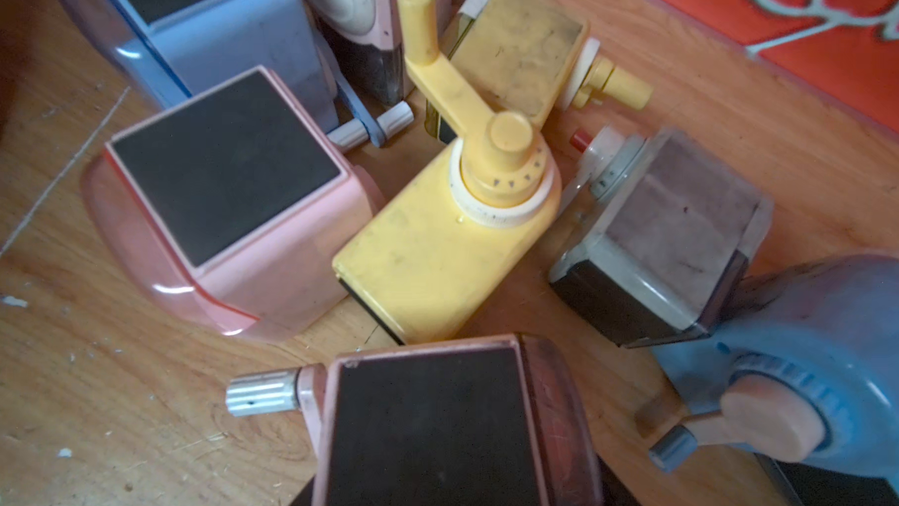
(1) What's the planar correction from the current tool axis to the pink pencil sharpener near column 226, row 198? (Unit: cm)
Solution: 6.9cm to the left, 6.5cm up
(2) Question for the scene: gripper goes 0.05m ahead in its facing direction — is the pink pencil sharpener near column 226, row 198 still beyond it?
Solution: no
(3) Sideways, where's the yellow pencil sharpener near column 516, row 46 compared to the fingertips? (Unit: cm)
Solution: 2.2cm to the right
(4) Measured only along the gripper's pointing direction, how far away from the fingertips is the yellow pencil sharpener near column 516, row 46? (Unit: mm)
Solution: about 123mm
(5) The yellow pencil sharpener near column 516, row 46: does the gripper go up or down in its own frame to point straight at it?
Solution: up
